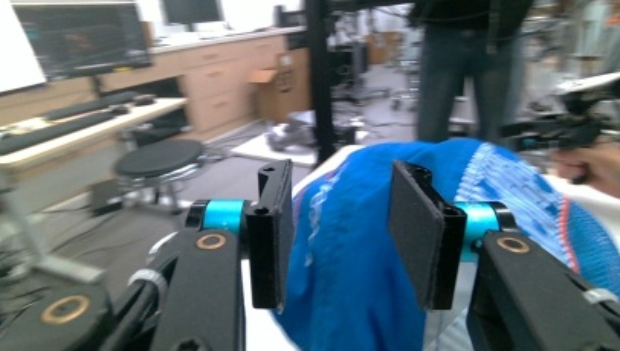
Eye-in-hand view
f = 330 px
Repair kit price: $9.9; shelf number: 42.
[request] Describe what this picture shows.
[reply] Two black gripper jaws are in front of a piece of blue fabric in a cluttered workspace, with a desk, a round stool, a cardboard box and a standing person behind.
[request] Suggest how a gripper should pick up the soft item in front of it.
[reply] Pinch a fold of the blue fabric gently between the jaws and lift slowly so it doesn't snag or slip.
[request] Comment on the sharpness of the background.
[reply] Blurry, with little fine detail.
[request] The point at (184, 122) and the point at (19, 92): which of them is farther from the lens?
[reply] The point at (184, 122).
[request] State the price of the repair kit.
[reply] The repair kit costs $9.9.
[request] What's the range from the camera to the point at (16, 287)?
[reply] Approximately 1.35m.
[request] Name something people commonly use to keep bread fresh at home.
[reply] People commonly use a bread box to keep bread fresh.
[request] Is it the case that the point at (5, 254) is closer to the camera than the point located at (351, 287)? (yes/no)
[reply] No.
